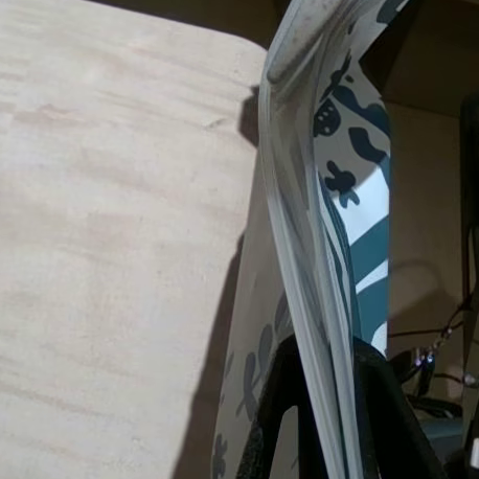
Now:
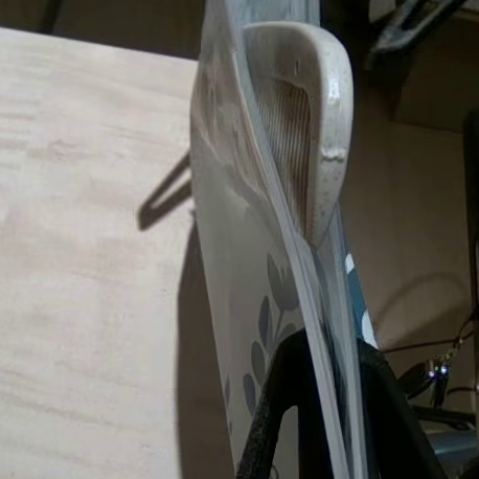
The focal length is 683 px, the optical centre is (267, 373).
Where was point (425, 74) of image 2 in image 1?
[415, 54]
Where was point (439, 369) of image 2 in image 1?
[426, 358]
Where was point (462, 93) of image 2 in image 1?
[452, 75]
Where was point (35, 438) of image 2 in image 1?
[18, 427]
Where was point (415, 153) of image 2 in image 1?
[402, 134]
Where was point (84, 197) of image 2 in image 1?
[74, 167]
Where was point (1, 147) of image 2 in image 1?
out of view
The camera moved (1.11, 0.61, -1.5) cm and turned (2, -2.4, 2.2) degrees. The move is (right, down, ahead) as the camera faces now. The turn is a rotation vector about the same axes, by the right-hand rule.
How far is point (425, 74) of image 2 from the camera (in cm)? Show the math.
In image 1: (415, 54)
Lens distortion: small
Corrected for the turn = (415, 54) rotated by (-2, 2.4, -2.2) degrees = (431, 74)
Shift in x = 431 - 425 = 6 px, too small to triangulate
Estimated depth: about 149.1 cm
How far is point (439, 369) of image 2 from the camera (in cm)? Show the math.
In image 1: (426, 358)
Lens distortion: small
Corrected for the turn = (426, 358) rotated by (-2, 2.4, -2.2) degrees = (456, 375)
Shift in x = 456 - 439 = 17 px
Pixels from centre = 456 - 267 = 189 px
Depth = (focal length * move right - pixels from centre * move ahead) / shift = (683 * 1.11 - 189 * (-1.5)) / 17 = (758.13 - (-283.5)) / 17 = 1041.63 / 17 = 61.3 cm
